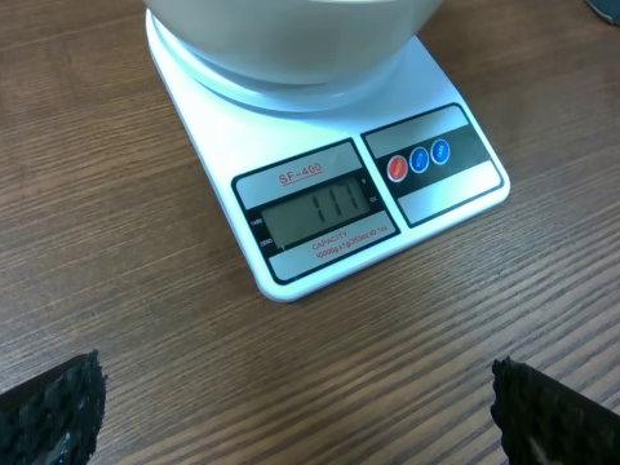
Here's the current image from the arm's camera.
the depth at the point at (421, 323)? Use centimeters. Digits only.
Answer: 21.1
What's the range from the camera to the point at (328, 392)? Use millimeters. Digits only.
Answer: 191
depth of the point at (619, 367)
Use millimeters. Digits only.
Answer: 222
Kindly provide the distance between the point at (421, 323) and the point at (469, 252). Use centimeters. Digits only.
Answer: 5.2
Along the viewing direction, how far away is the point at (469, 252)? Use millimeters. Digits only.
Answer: 232
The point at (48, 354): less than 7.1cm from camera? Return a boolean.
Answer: False
